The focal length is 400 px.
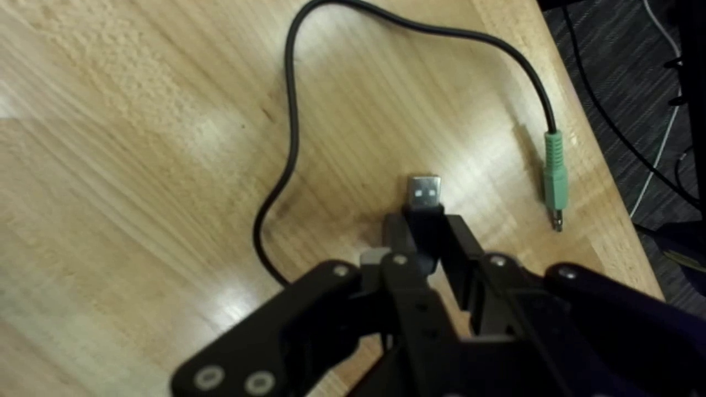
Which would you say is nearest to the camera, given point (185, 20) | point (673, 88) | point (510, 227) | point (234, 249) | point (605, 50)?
point (185, 20)

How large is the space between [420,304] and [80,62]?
0.437ft

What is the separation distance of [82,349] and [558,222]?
0.679 feet

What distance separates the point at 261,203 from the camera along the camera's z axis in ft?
0.519

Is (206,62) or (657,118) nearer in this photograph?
(206,62)

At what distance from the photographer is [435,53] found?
0.156 metres

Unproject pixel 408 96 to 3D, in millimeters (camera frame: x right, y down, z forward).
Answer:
(22, -40, 158)

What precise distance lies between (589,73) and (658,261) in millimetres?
782

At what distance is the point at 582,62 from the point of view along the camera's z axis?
1.262 meters

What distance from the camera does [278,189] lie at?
0.152 meters

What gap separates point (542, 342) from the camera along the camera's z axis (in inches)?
3.36

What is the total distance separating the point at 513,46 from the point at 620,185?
1524 mm

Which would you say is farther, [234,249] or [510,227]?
[510,227]

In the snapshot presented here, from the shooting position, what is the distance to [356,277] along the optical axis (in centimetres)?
11.7

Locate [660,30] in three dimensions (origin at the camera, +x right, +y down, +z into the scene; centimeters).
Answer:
(96.9, -53.3, 127.9)

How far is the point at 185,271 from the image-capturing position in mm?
160

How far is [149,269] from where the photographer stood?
15.7cm

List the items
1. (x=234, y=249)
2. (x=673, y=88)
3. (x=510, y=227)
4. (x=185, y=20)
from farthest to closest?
(x=673, y=88) → (x=510, y=227) → (x=234, y=249) → (x=185, y=20)

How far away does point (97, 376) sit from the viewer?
0.539 feet

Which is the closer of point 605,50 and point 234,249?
point 234,249

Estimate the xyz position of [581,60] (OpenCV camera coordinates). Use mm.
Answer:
(706, -428, 1256)

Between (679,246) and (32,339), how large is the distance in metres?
0.566

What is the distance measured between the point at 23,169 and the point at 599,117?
152.5cm
